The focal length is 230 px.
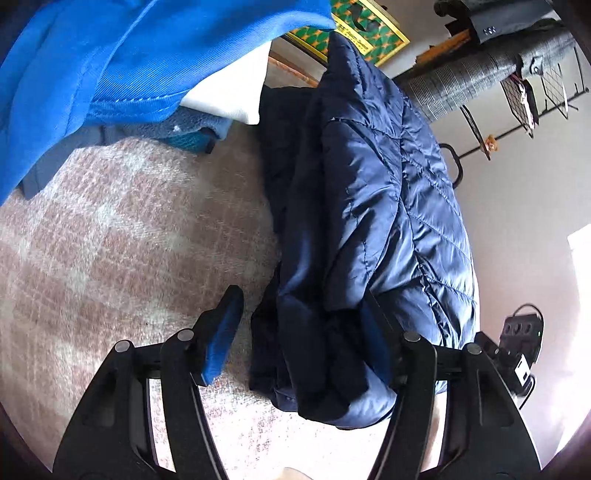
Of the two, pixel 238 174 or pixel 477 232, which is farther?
pixel 477 232

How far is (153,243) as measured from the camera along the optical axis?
106 millimetres

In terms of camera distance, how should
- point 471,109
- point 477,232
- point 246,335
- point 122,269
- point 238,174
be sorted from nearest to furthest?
point 122,269 < point 246,335 < point 238,174 < point 471,109 < point 477,232

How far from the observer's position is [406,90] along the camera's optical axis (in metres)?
0.570

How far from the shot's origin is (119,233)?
0.314 ft

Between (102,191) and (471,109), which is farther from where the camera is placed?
(471,109)

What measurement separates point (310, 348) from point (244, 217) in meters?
0.088

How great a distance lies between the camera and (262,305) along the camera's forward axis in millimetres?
127

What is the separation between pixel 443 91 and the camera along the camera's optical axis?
49.7cm

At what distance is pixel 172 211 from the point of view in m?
0.117

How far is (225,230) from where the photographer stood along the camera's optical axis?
0.435 ft

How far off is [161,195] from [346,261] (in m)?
0.109

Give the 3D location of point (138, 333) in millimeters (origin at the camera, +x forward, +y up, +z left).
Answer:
(86, -49, 79)

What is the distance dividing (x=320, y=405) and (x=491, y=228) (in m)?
1.602

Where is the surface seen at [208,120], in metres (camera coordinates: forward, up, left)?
(0.094, 0.055, 0.042)

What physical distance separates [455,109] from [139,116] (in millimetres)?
959

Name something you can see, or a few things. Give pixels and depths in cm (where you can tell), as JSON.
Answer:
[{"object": "folded navy quilted jacket", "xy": [388, 207], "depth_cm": 12.6}, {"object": "pink checked blanket", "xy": [122, 236], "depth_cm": 9.6}, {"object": "clothes rack", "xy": [518, 101]}, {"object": "bright blue garment", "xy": [122, 63]}]

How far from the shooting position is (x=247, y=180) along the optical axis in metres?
0.154
